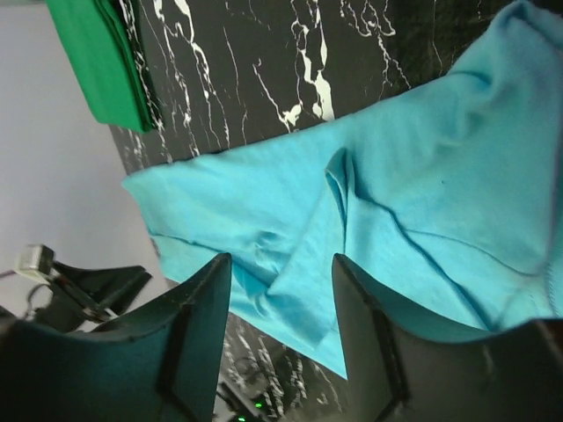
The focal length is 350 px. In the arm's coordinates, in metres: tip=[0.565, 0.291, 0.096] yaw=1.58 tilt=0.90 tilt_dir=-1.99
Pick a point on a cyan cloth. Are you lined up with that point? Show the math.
Cyan cloth: at (433, 185)
Where the gripper would land, going straight down: (376, 207)
Gap right in the picture ≈ 0.027 m
Gap up in the picture ≈ 0.024 m
Picture right, in the arm's axes = (cos(yaw), sin(yaw)) = (cos(1.58), sin(1.58)) = (-0.009, 1.000)
Picture up, in the arm's axes = (-sin(yaw), cos(yaw)) = (-1.000, -0.009)
Move = gap right × picture right + gap up × picture up = 0.027 × (-0.009, 1.000) + 0.024 × (-1.000, -0.009) = (-0.024, 0.027) m
Goal = tip + move = (0.565, 0.291) + (-0.024, 0.027) = (0.541, 0.318) m
Distance to move = √((-0.024)² + 0.027²) = 0.036 m
Lined up (within 0.02 m)? 0.036 ≥ 0.02, so no
